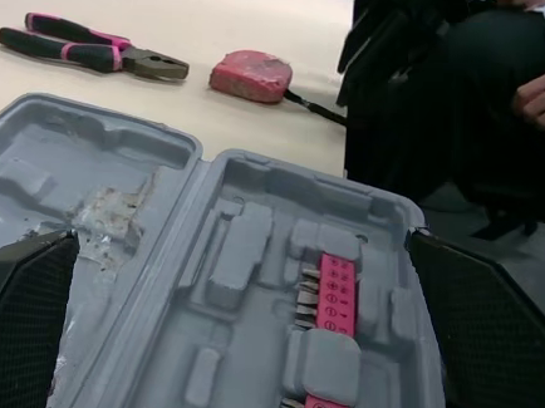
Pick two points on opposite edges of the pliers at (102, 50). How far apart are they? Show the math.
Actual span ≈ 15.5 cm
Endpoints: (4, 27), (187, 70)
Span in the image = √((187 − 4)² + (70 − 27)²) = 188 px
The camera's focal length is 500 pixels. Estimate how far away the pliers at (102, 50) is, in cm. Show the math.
Depth = focal length × actual span / span in the image = 500 × 15.5 / 188 = 41.2 cm
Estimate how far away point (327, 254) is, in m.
0.245
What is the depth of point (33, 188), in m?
0.257
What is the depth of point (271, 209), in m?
0.276
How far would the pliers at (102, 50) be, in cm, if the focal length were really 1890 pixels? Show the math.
Depth = focal length × actual span / span in the image = 1890 × 15.5 / 188 = 155.8 cm
